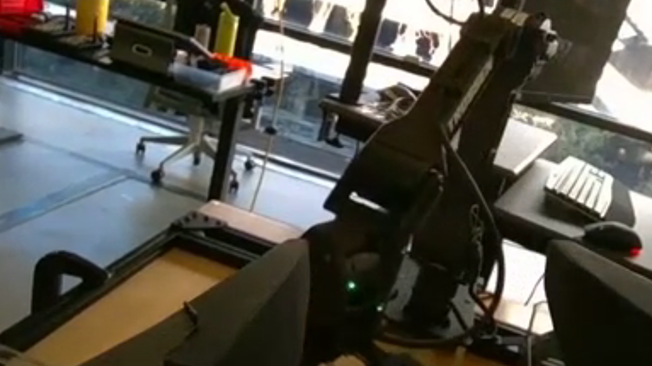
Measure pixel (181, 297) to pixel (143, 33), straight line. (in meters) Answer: It's about 1.61 metres.
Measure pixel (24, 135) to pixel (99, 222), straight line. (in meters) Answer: It's about 1.11 metres.
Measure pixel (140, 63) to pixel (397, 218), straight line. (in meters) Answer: It's about 1.84 metres.
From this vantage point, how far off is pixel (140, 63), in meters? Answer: Around 2.08 metres.
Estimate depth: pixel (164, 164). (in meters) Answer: Approximately 3.25 metres.
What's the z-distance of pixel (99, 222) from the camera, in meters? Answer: Somewhere near 2.59 metres.
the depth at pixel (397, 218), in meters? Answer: I'd say 0.47 metres.
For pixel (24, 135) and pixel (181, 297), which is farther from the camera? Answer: It's pixel (24, 135).
